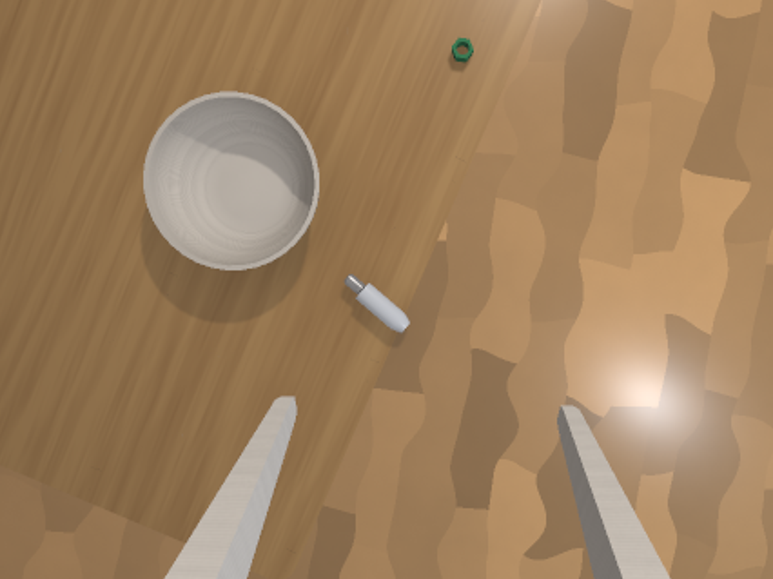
distance, fingertips to the nut: 271 mm.
finger-to-bowl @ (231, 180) gap: 260 mm.
lateral correction for the plug: Left 37 mm.
